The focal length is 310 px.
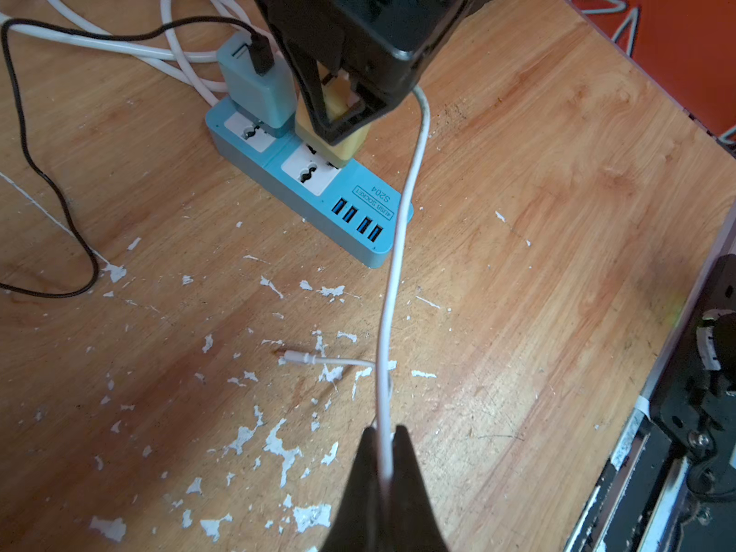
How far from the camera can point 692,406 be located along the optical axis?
251 mm

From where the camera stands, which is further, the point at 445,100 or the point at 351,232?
the point at 445,100

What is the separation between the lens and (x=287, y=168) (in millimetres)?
223

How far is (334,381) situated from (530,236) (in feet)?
0.681

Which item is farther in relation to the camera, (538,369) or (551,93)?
(551,93)

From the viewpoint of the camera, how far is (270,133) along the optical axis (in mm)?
224

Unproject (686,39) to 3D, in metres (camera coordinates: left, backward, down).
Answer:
(-0.410, -0.367, -0.285)

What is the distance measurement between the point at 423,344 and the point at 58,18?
0.378m

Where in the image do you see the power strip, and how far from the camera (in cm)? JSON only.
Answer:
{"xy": [319, 191], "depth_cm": 22.2}

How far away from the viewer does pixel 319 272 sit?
0.782 ft

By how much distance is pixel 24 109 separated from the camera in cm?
23.5

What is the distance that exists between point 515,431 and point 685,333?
197 millimetres

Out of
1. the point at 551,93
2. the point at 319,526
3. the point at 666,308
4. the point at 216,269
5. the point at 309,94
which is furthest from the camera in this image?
the point at 551,93

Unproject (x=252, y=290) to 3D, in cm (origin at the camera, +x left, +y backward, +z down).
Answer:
(8.2, -22.8, 0.9)

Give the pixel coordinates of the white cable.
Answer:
(403,215)

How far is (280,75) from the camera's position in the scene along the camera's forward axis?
0.186 metres

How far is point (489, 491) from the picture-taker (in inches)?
8.59

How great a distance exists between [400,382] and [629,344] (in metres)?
0.210

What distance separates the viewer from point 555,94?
0.327 metres
